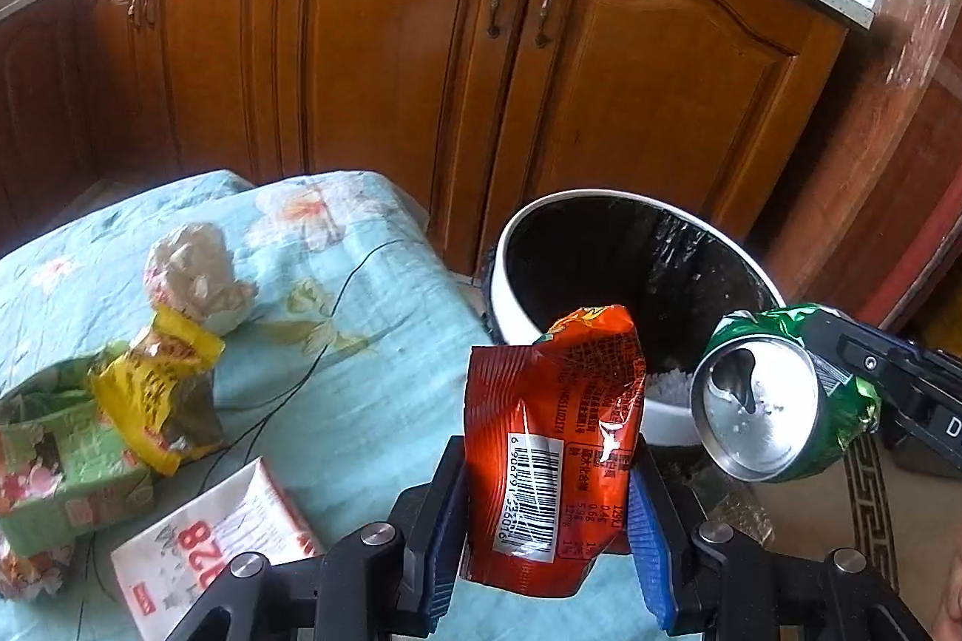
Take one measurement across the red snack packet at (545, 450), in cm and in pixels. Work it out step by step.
Real size ≈ 3.8 cm
Endpoints: (465, 450), (632, 451)
Apparent size = √((632 − 465)² + (451 − 450)²) = 167 px
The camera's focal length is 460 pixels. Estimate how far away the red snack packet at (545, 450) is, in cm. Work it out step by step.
Depth = focal length × real size ÷ apparent size = 460 × 3.8 ÷ 167 = 10.5 cm
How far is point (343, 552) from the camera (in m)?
0.066
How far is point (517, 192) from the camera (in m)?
0.765
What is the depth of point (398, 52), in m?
0.608
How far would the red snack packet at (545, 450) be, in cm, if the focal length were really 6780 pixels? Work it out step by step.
Depth = focal length × real size ÷ apparent size = 6780 × 3.8 ÷ 167 = 154.3 cm
